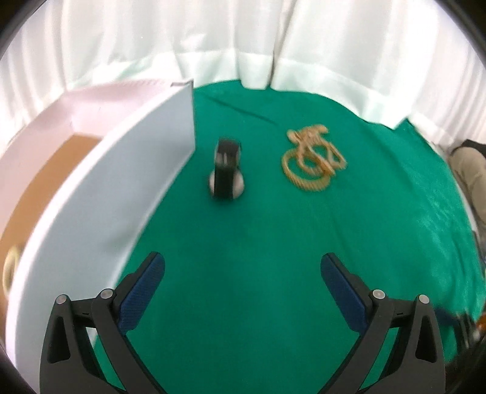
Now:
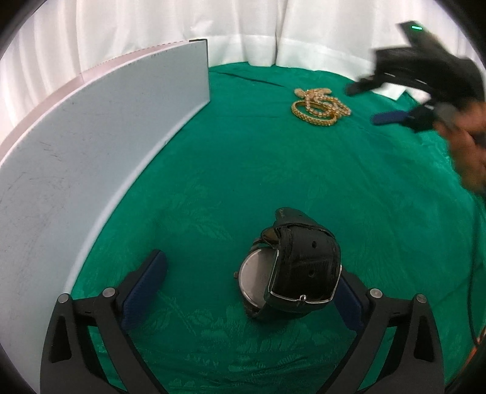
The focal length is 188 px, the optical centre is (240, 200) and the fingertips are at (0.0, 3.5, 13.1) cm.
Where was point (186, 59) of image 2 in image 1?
[170, 110]
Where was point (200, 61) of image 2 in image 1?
[185, 110]
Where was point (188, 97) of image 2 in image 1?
[172, 156]
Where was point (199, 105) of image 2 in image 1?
[183, 159]
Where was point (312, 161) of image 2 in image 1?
[294, 248]
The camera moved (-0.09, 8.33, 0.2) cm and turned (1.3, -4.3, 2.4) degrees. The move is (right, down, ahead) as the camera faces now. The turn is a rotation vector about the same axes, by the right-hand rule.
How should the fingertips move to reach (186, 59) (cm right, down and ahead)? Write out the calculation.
Same point in image 1: (170, 110)
Lens distortion: too large to triangulate
Estimated depth ≈ 15.4 cm
Right of the camera ≈ -5.9 cm
Down from the camera ≈ -15.2 cm
Offset = (right, down, depth) - fingertips = (-5.9, -15.2, 15.4) - (0.0, 3.5, 13.1) = (-5.9, -18.7, 2.3) cm
Between the fingers? no
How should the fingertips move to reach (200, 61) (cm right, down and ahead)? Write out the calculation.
Same point in image 1: (185, 110)
Lens distortion: too large to triangulate
Estimated depth ≈ 18.2 cm
Right of the camera ≈ -5.0 cm
Down from the camera ≈ -17.1 cm
Offset = (right, down, depth) - fingertips = (-5.0, -17.1, 18.2) - (0.0, 3.5, 13.1) = (-5.0, -20.6, 5.1) cm
Between the fingers? no
